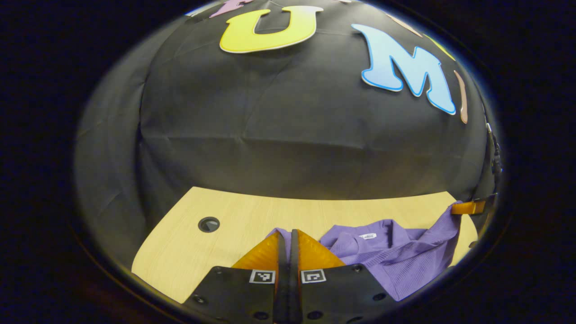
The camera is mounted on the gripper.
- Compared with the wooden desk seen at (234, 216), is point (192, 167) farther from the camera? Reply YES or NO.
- YES
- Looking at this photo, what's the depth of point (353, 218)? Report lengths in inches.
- ~14.0 inches
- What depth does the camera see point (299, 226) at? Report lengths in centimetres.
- ~33.3 centimetres
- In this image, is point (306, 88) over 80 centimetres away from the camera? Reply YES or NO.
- NO
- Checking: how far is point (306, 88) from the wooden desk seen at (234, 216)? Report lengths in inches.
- ~17.3 inches
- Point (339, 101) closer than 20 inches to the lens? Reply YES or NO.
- YES
